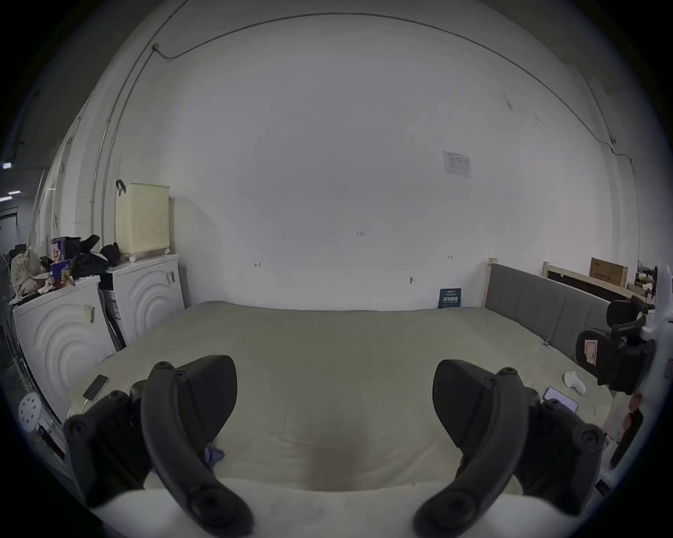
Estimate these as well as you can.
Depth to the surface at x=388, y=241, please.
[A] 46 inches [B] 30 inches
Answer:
[A] 46 inches
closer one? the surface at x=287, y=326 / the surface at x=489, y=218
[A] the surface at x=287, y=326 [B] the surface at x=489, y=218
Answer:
[A] the surface at x=287, y=326
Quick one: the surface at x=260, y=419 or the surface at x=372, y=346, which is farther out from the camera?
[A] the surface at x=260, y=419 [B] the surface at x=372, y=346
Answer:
[B] the surface at x=372, y=346
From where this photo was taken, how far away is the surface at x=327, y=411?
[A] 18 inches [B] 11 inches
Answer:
[A] 18 inches
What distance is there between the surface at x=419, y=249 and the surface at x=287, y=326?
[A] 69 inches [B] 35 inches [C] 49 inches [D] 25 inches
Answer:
[B] 35 inches
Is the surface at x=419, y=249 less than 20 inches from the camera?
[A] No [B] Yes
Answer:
[A] No
